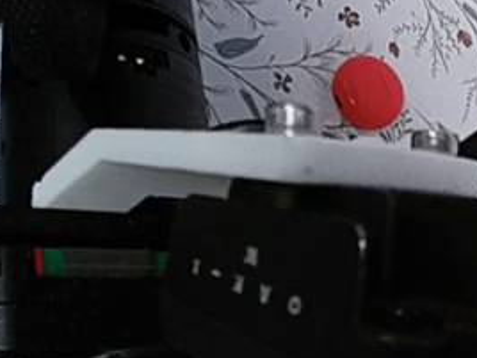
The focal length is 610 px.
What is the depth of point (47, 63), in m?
0.138
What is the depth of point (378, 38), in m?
0.405
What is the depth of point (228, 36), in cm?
37.3
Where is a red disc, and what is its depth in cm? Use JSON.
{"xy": [367, 86], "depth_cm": 36.7}
